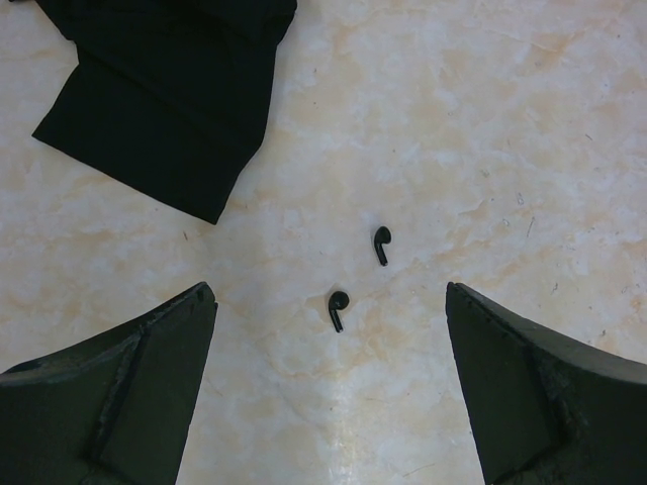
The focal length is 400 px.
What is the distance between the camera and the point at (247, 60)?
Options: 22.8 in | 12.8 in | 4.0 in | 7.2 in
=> 12.8 in
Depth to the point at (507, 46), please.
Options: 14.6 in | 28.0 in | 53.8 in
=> 14.6 in
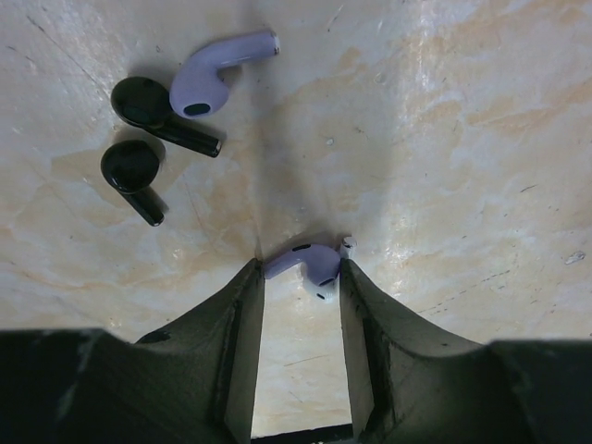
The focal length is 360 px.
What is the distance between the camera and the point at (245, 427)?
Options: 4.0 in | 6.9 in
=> 4.0 in
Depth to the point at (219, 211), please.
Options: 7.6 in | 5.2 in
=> 5.2 in
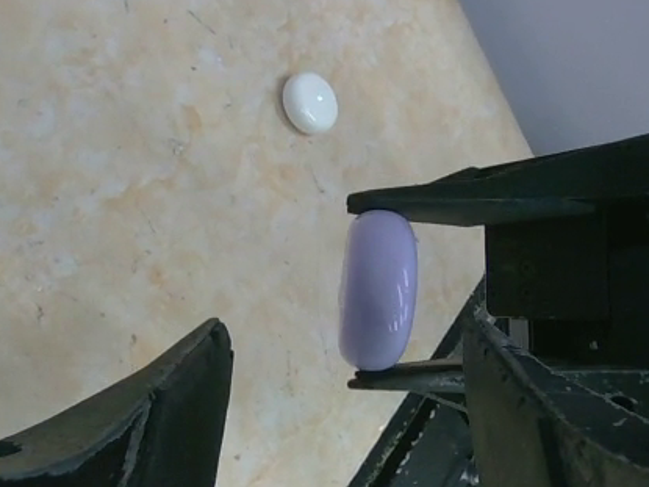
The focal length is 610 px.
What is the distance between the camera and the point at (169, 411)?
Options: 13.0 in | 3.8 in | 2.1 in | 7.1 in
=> 3.8 in
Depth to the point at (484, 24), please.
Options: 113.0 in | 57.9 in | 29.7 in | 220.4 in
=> 29.7 in
